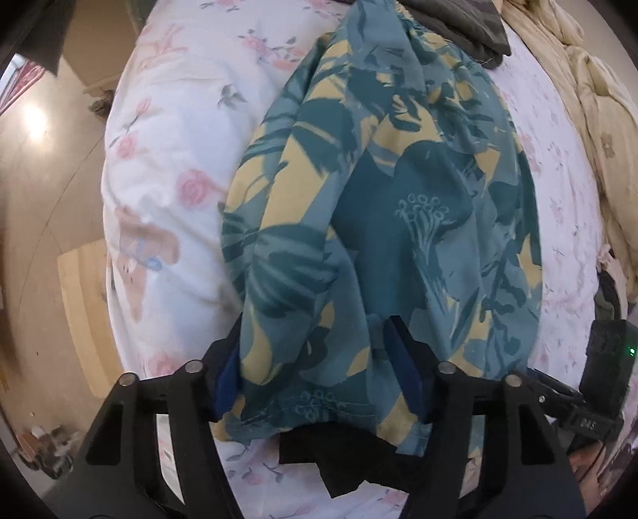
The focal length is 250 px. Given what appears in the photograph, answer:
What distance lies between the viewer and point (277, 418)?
9.5cm

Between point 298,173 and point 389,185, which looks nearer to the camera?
point 298,173

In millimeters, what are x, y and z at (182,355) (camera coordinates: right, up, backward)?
(-67, -48, -99)

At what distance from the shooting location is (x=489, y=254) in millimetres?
147

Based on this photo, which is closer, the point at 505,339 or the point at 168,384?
the point at 168,384

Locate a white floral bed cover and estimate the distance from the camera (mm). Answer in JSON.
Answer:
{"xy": [167, 159], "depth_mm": 101}

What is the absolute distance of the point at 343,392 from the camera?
0.099 m

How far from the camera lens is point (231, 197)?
10.6 cm

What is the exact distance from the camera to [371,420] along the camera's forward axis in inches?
3.96

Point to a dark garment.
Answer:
(462,24)

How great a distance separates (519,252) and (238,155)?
214 millimetres

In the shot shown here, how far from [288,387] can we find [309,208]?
78mm

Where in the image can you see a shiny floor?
(36,168)

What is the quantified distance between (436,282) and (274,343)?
0.092 m

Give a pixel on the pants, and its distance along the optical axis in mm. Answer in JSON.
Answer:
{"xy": [382, 191], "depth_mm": 119}

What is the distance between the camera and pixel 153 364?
91 millimetres

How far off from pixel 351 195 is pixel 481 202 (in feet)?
0.349

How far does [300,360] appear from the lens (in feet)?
0.331

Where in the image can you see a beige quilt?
(589, 119)

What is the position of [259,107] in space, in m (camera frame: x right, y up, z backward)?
(-0.036, 0.088, -0.124)

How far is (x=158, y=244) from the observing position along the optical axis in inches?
3.89
